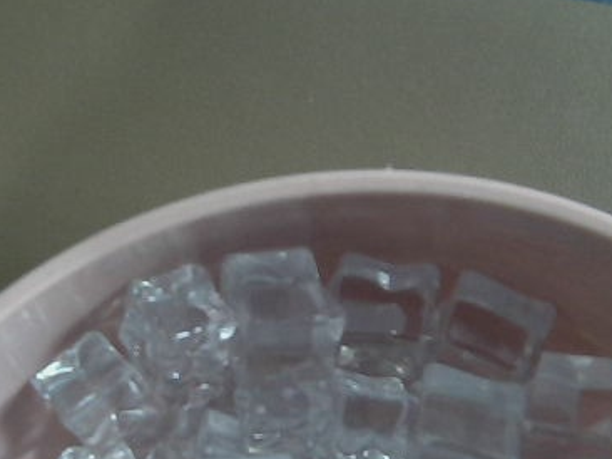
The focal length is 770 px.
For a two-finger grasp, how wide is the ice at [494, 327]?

2.3 cm

